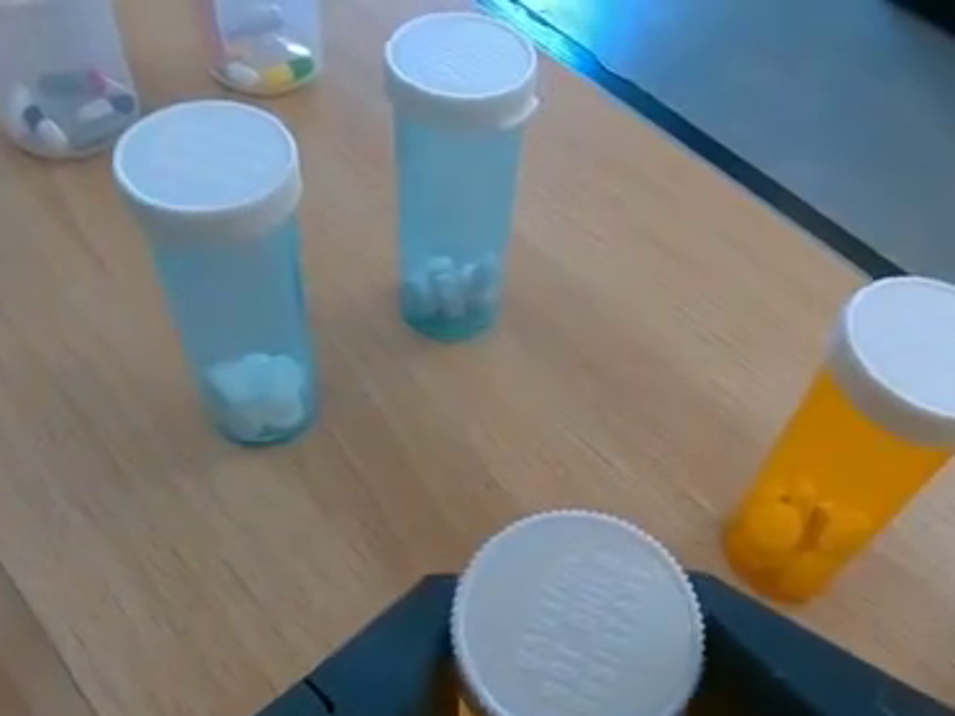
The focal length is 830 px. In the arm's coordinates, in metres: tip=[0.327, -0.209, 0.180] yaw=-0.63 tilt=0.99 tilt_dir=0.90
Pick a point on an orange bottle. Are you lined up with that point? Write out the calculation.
Orange bottle: at (566, 660)
Going straight down, the gripper lands at: (579, 603)
Error right in the image ~ -0.005 m
Error up in the image ~ -0.016 m
Image right, in the arm's axes = (cos(yaw), sin(yaw)) = (cos(-0.63), sin(-0.63)) = (0.808, -0.589)
Image up, in the arm's axes = (-sin(yaw), cos(yaw)) = (0.589, 0.808)
Move = error right * image right + error up * image up = -0.005 * (0.808, -0.589) + (-0.016) * (0.589, 0.808) = (-0.013, -0.010) m
New position = tip + move = (0.327, -0.209) + (-0.013, -0.010) = (0.314, -0.219) m
Distance to move = sqrt((-0.013)**2 + (-0.010)**2) = 0.016 m
Lined up (within 0.02 m)? 0.016 < 0.02, so yes
